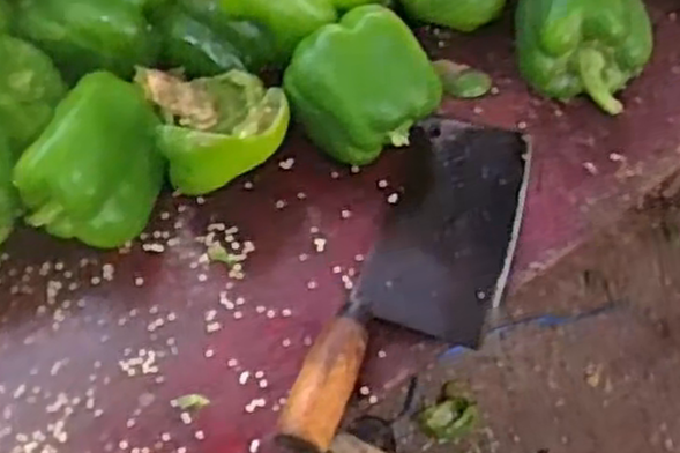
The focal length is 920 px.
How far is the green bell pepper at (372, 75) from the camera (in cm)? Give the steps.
Endpoints: (296, 122), (422, 47)
Real span ≈ 9.9 cm
Span in pixels = √((422 - 296)² + (122 - 47)²) = 147 px
Distance = focal length × real span / span in pixels = 920 × 9.9 / 147 = 62.0 cm
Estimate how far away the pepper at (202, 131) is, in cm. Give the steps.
Endpoints: (155, 128), (289, 127)
Real span ≈ 9.0 cm
Span in pixels = √((289 - 155)² + (128 - 127)²) = 134 px
Distance = focal length × real span / span in pixels = 920 × 9.0 / 134 = 61.8 cm
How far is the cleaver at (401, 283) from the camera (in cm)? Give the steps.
Endpoints: (480, 124), (322, 452)
Real span ≈ 23.0 cm
Span in pixels = √((480 - 322)² + (452 - 124)²) = 364 px
Distance = focal length × real span / span in pixels = 920 × 23.0 / 364 = 58.1 cm
